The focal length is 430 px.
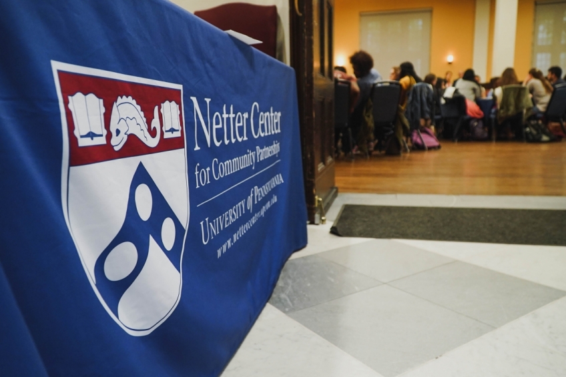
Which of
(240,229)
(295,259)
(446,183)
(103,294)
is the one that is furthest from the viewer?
(446,183)

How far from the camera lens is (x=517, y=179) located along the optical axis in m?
3.26

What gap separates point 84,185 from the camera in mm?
552

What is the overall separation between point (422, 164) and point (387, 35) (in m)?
7.94

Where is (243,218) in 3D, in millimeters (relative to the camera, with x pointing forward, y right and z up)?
(1146, -104, -80)

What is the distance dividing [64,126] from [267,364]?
2.21 ft

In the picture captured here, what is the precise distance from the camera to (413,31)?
10977 mm

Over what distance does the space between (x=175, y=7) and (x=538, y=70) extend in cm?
775

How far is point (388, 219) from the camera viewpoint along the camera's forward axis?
219cm

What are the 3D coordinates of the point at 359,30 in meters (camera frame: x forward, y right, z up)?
(11.16, 1.99, 4.12)

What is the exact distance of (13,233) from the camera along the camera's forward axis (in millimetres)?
453

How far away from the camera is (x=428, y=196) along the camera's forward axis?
8.95 ft

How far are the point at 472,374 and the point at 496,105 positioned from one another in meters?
6.92

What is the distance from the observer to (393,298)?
128 cm

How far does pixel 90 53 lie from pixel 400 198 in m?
2.34

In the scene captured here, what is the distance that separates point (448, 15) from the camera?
419 inches

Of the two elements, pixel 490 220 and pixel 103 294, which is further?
pixel 490 220

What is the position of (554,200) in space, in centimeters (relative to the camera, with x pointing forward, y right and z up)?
(252, 160, -7)

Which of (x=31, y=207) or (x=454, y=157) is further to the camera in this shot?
(x=454, y=157)

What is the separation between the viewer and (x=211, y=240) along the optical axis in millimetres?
933

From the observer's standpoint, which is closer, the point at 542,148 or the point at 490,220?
the point at 490,220

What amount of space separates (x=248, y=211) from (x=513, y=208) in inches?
71.0

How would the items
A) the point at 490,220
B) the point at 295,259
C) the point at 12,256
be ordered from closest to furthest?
the point at 12,256 < the point at 295,259 < the point at 490,220
